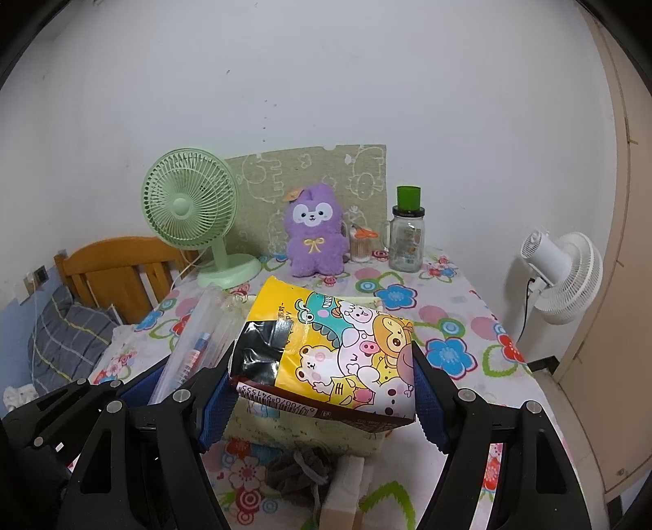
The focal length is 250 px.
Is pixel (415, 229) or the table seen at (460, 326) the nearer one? table seen at (460, 326)
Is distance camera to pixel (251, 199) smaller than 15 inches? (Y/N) N
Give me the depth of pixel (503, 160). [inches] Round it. 20
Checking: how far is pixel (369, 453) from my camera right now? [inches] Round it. 8
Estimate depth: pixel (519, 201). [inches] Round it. 22
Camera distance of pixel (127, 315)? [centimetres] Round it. 81
